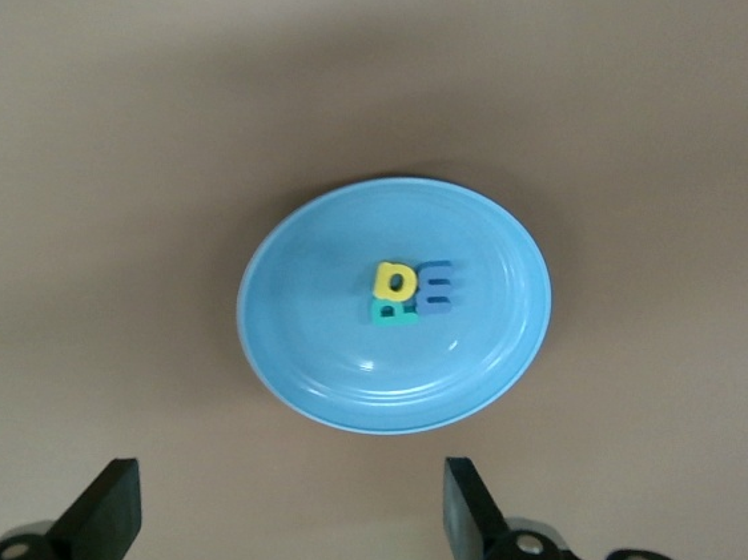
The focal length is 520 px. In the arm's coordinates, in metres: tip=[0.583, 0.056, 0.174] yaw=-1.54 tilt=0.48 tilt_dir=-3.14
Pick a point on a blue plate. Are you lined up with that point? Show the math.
Blue plate: at (322, 347)
Where the gripper would land: (311, 229)
Error right in the picture ≈ 0.004 m
Error up in the picture ≈ -0.090 m
Picture right, in the arm's axes = (cos(yaw), sin(yaw)) = (cos(-1.54), sin(-1.54)) = (0.031, -1.000)
Picture up, in the arm's axes = (-sin(yaw), cos(yaw)) = (1.000, 0.031)
Move = error right × picture right + error up × picture up = 0.004 × (0.031, -1.000) + (-0.090) × (1.000, 0.031) = (-0.090, -0.007) m
Target = tip + move = (0.583, 0.056) + (-0.090, -0.007) = (0.493, 0.049) m
Distance to move = √((-0.090)² + (-0.007)²) = 0.090 m
Lined up (within 0.02 m)? 0.090 ≥ 0.02, so no
